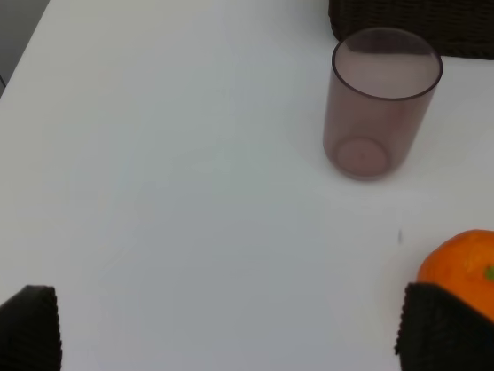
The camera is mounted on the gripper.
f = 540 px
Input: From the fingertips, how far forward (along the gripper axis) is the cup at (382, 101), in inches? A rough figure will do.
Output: 9 in
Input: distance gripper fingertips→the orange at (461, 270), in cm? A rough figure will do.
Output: 24 cm
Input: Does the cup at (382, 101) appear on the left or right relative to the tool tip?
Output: right
